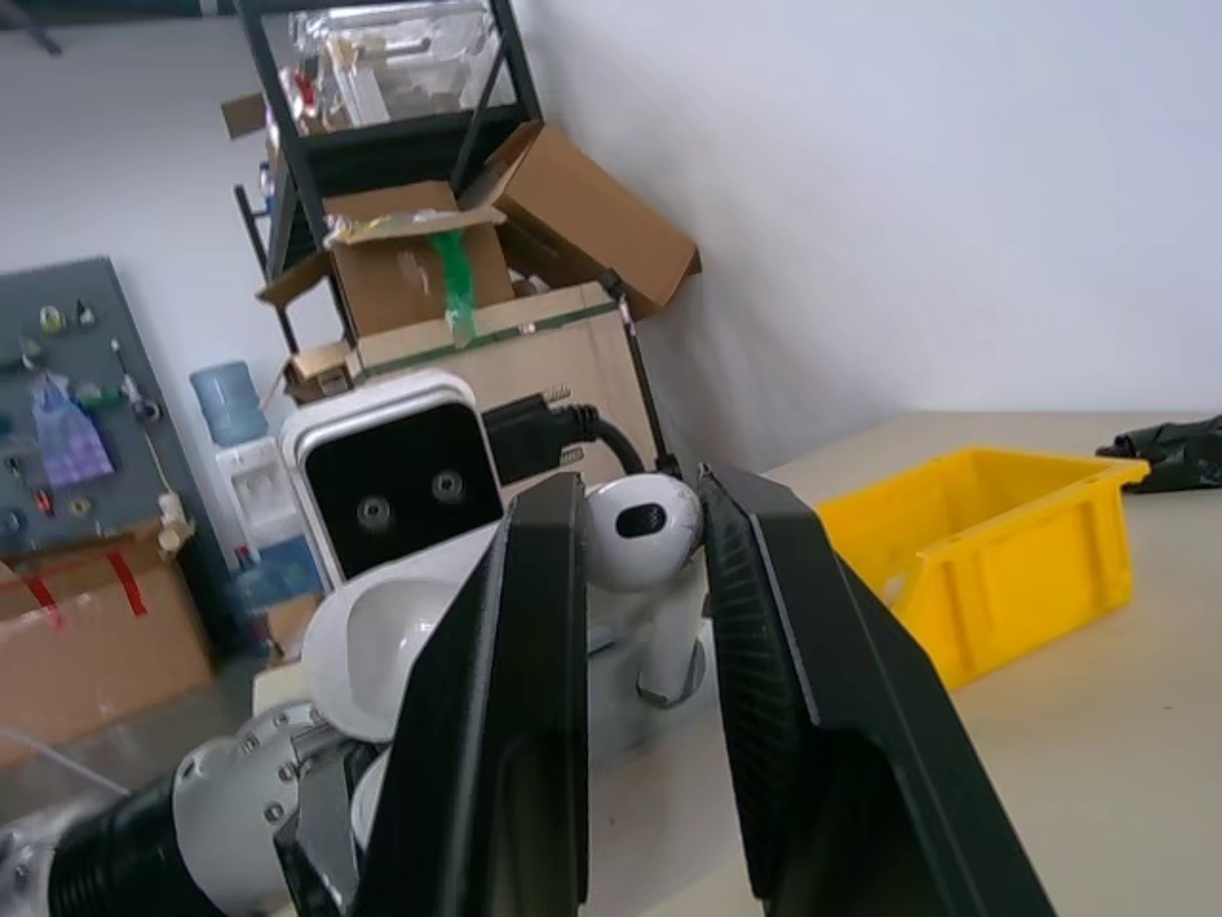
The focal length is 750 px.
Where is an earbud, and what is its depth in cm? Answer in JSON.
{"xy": [642, 516], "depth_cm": 9.7}
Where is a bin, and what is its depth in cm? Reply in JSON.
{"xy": [995, 549], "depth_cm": 35.8}
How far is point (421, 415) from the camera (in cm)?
16.3
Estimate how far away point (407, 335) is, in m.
0.964
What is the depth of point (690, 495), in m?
0.099
